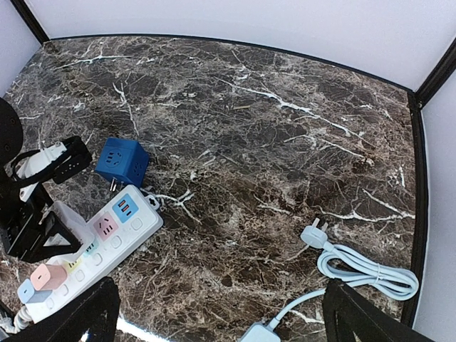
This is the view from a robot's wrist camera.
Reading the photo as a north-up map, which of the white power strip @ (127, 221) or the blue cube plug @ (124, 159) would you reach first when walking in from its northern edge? the blue cube plug
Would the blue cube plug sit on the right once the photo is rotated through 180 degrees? yes
